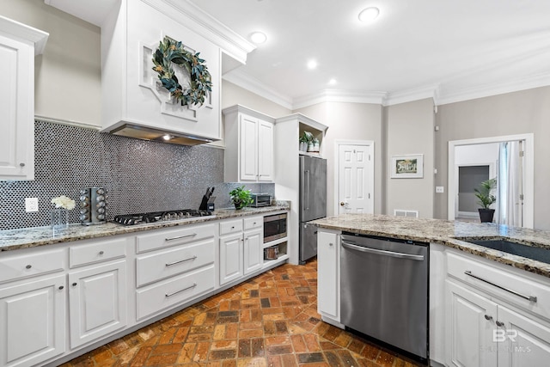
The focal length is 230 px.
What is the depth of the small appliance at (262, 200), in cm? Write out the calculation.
Opposite edges: (251, 199), (271, 200)
Real span ≈ 32.1 cm
Span in the image = √((271 − 251)² + (200 − 199)²) = 20 px
Distance from the camera = focal length × real span / span in the image = 230 × 32.1 / 20 = 369.1 cm
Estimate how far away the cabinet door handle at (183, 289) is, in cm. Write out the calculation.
Opposite edges: (164, 296), (196, 284)
Real span ≈ 33.6 cm
Span in the image = √((196 − 164)² + (296 − 284)²) = 34 px
Distance from the camera = focal length × real span / span in the image = 230 × 33.6 / 34 = 227.3 cm
